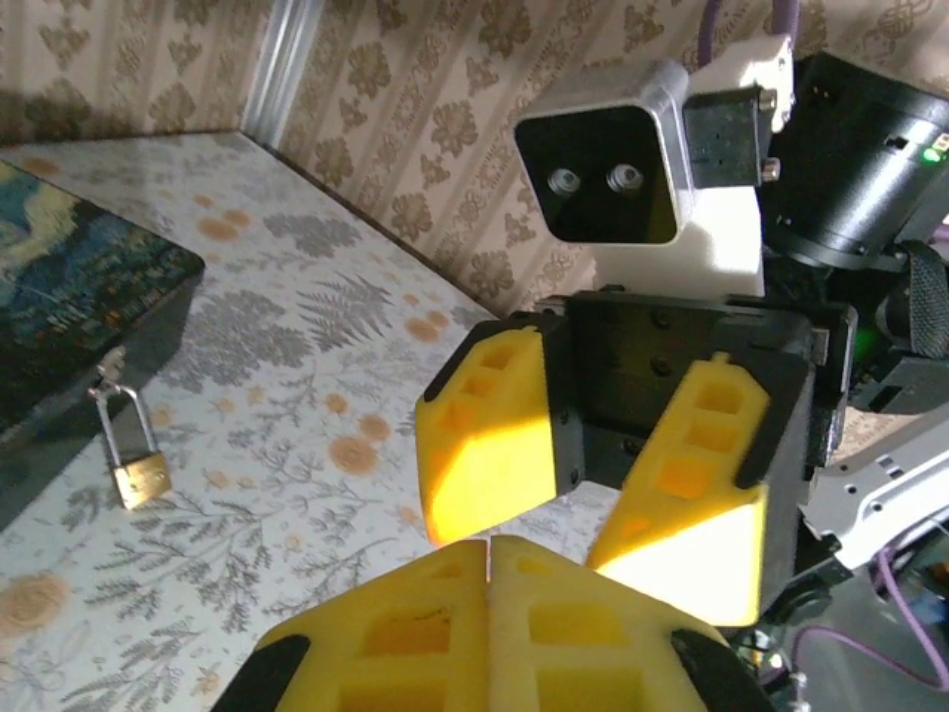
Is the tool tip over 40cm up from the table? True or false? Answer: false
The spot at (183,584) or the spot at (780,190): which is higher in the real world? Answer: the spot at (780,190)
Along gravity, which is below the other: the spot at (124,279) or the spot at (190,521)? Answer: the spot at (190,521)
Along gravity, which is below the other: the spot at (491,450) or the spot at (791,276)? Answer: the spot at (491,450)
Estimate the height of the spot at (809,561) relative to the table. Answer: 14.0cm
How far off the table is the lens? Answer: 34.4cm
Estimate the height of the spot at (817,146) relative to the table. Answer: 34.9cm
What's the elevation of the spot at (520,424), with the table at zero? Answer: 25.1cm
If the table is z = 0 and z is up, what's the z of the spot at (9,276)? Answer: 8.6cm
